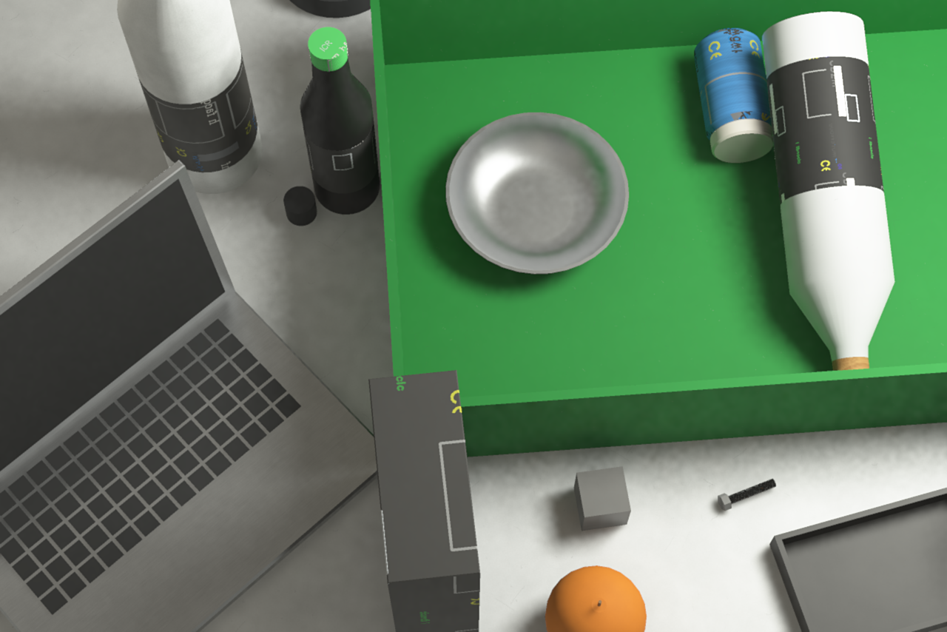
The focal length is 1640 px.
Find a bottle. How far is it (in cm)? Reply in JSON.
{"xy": [339, 128], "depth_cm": 135.0}
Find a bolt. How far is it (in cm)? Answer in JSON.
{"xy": [744, 493], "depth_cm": 136.6}
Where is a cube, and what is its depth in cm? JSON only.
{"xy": [601, 498], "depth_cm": 133.4}
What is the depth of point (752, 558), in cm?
135.3
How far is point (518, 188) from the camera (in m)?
1.486
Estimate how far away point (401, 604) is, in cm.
117.5
